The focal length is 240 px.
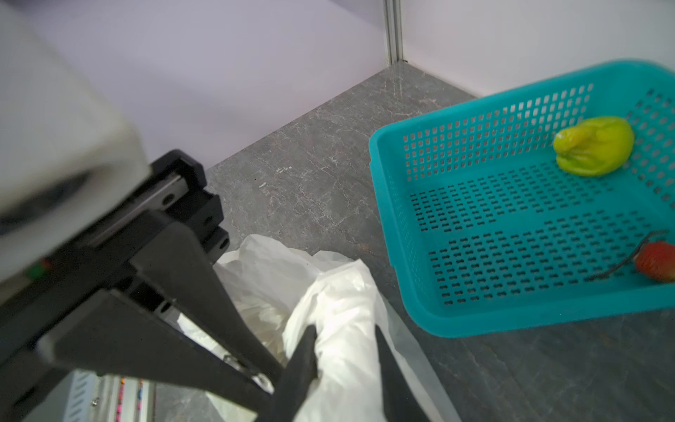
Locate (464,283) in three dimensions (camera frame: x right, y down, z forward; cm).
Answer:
(15.4, 9.5, 29.6)

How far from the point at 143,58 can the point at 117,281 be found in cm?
57.3

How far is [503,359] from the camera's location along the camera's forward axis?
0.815 feet

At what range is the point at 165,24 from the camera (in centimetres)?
44.9

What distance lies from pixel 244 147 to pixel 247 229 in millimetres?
274

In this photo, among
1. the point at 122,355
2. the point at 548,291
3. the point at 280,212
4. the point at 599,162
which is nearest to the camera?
the point at 122,355

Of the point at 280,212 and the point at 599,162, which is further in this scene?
the point at 280,212

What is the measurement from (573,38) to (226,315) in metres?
0.523

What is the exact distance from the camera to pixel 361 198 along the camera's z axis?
42.2cm

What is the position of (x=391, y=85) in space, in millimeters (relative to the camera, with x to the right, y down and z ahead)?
(129, -282, 609)

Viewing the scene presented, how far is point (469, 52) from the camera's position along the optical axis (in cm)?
49.4

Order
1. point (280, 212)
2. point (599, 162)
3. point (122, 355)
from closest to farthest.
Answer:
1. point (122, 355)
2. point (599, 162)
3. point (280, 212)

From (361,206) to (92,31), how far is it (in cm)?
55.7

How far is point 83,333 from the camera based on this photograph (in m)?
0.070

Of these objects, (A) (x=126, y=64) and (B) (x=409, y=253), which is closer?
(B) (x=409, y=253)

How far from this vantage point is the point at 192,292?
0.088 metres

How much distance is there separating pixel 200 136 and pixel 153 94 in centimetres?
11.7

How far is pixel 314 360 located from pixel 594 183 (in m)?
0.438

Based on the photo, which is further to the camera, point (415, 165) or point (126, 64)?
point (126, 64)

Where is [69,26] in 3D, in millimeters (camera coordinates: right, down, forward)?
(-468, -282, 406)

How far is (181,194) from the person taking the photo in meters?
0.114

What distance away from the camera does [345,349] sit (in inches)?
2.84

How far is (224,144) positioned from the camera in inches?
24.25
